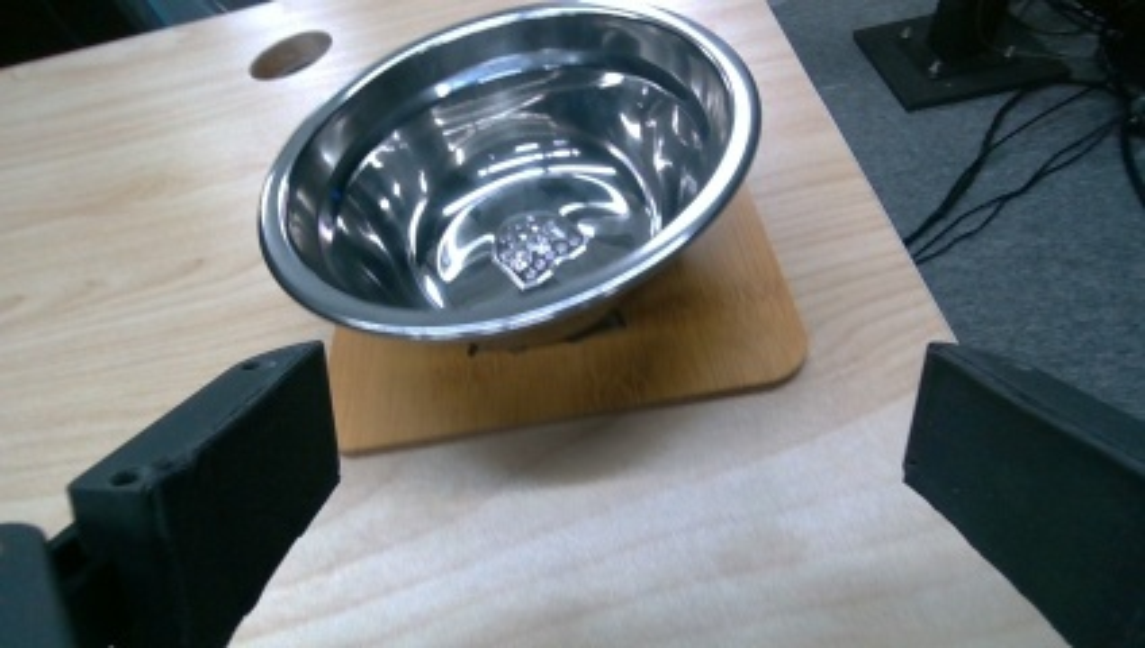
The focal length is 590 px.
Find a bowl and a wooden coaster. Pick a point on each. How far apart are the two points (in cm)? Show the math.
Bowl: at (522, 160), depth ~ 20.8 cm
Wooden coaster: at (708, 341), depth ~ 16.1 cm
Gap in the image plane ~ 8.4 cm
Depth gap = 20.8 - 16.1 = 4.7 cm
Distance = sqrt(gap in the image plane**2 + depth gap**2) = sqrt(8.4**2 + 4.7**2) = 9.6 cm
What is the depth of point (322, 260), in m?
0.16
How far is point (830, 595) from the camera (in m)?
0.12
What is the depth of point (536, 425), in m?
0.16
